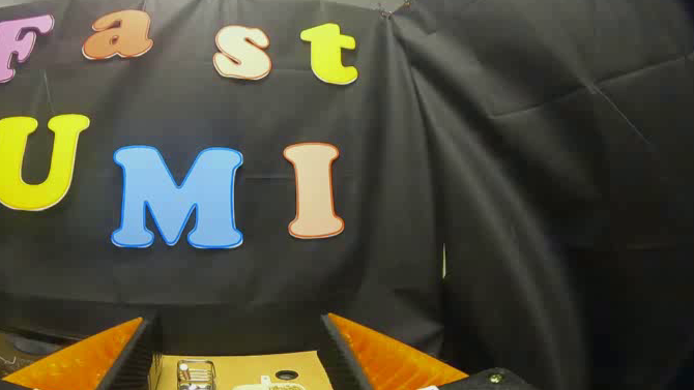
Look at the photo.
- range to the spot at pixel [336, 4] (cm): 117.9
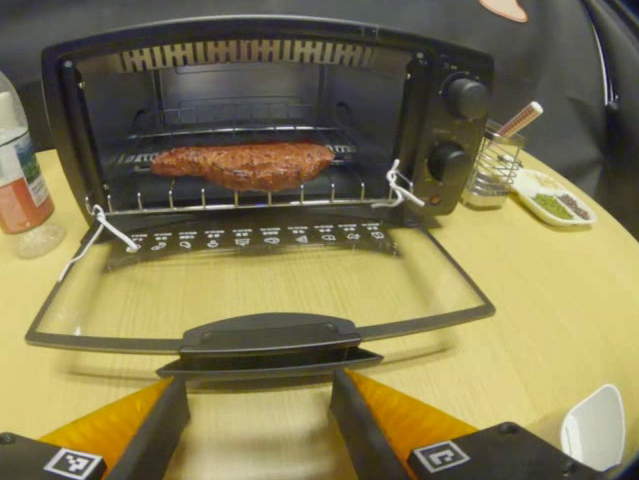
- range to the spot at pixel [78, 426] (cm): 7.2
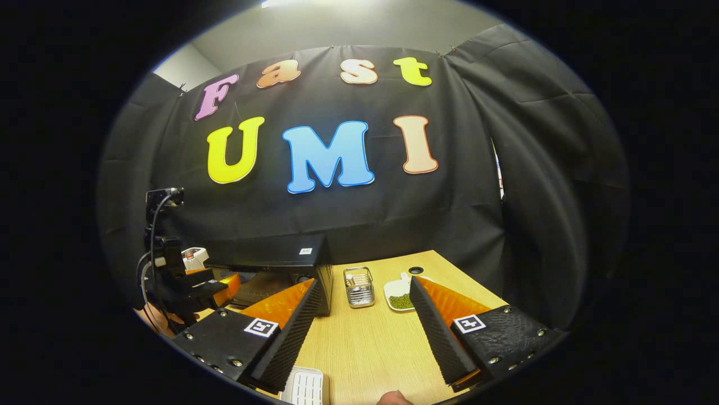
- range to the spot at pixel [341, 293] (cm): 48.6
